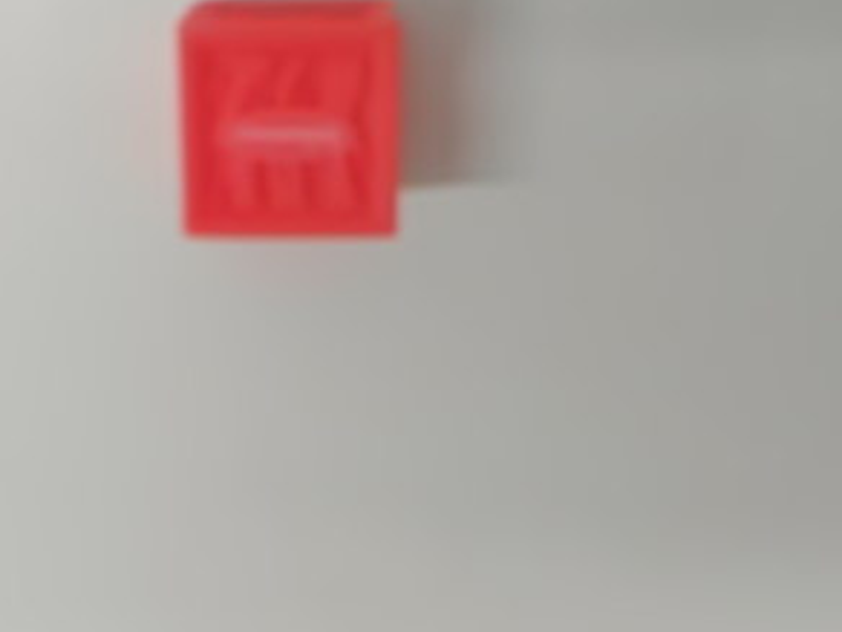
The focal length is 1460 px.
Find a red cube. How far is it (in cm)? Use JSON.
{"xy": [286, 79], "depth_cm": 35.3}
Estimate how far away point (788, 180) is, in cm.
41.0
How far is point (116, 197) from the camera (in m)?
0.413
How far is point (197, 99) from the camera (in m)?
0.354
